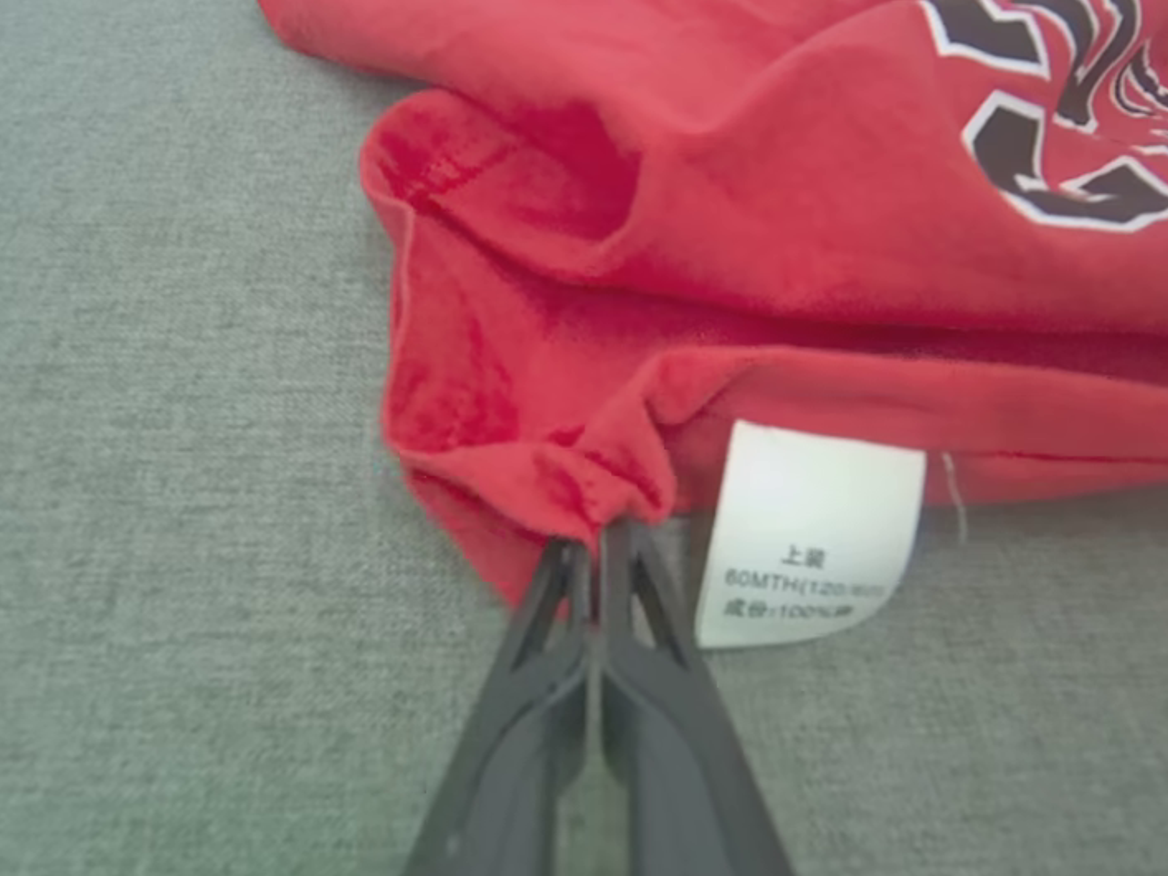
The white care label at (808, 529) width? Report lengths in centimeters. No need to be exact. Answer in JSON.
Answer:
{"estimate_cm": 3}
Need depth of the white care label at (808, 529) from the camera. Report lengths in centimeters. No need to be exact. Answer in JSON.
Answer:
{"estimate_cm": 11}
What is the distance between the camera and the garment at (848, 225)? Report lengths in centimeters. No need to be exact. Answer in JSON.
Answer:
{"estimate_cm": 13}
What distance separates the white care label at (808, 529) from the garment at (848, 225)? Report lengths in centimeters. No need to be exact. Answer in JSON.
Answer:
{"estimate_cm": 5}
